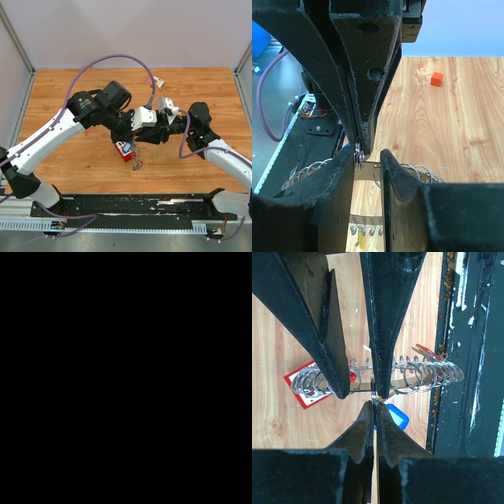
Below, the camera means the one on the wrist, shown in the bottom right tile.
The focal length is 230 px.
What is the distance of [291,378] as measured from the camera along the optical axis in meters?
0.36

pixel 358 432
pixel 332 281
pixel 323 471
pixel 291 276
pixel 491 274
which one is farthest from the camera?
pixel 491 274

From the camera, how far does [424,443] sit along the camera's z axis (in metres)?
0.43

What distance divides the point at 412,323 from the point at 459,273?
114 millimetres

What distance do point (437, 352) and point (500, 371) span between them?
0.398ft

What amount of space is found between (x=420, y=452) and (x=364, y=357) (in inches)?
12.95

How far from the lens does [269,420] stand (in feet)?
1.33

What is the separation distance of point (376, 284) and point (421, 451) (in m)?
0.06

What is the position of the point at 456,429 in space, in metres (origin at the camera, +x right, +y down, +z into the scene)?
(0.147, 0.097, 0.425)

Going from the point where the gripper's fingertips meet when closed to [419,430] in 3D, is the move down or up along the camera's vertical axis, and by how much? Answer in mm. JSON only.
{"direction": "down", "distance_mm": 80}

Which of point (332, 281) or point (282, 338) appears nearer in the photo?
point (332, 281)

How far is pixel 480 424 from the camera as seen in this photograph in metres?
0.42

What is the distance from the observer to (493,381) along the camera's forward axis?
16.13 inches

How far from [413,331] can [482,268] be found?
6.01 inches

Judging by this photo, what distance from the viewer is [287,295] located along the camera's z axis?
7.3 cm

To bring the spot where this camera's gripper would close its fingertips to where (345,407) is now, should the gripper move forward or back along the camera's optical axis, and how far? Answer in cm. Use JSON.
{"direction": "forward", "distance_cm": 26.0}

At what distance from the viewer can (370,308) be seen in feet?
0.26

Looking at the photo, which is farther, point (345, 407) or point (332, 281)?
point (345, 407)

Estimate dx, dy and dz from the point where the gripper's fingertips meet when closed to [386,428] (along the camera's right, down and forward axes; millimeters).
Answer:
(5, 3, -51)

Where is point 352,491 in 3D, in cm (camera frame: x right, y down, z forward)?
(-0.4, 2.0, 3.9)

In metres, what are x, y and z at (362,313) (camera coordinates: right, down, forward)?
(-0.026, -0.109, 0.382)

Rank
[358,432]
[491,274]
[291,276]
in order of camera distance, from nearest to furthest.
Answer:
1. [291,276]
2. [358,432]
3. [491,274]

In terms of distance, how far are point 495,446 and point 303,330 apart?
1.494ft

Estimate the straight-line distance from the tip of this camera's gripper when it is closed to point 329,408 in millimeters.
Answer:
275

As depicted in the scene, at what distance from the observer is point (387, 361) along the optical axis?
10.0 centimetres

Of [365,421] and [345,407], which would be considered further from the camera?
[345,407]

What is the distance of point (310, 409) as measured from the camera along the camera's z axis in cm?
40.6
